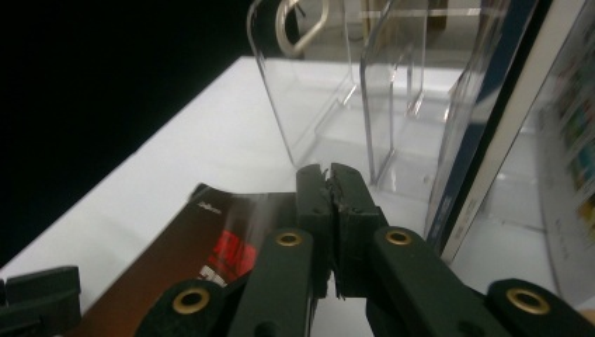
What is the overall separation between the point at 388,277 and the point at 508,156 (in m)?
0.235

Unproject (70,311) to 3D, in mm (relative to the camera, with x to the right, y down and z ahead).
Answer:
(-148, 93, 198)

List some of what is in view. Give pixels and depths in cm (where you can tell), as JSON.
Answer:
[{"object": "clear acrylic rack", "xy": [316, 84]}, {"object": "blue-edged book", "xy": [476, 127], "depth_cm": 11.7}, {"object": "magazine", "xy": [211, 246], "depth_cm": 24.7}]

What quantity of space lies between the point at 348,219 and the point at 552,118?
25.7 cm

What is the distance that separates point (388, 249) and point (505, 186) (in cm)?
20.7

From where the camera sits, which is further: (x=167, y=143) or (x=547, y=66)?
(x=167, y=143)

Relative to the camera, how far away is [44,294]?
0.701ft

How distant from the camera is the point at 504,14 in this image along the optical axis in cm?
9.4

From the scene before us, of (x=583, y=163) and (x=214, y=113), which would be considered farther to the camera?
(x=214, y=113)

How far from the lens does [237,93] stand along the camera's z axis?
0.418 m

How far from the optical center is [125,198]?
0.317m

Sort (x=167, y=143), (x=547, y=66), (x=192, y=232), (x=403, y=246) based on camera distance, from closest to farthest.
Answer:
1. (x=403, y=246)
2. (x=547, y=66)
3. (x=192, y=232)
4. (x=167, y=143)

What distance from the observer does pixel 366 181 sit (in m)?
0.257

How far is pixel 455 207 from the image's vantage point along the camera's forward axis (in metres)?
0.155

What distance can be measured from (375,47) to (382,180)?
0.357ft

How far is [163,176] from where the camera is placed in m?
0.329

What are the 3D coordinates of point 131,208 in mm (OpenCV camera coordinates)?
(-167, 39, 305)

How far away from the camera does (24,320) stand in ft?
0.566
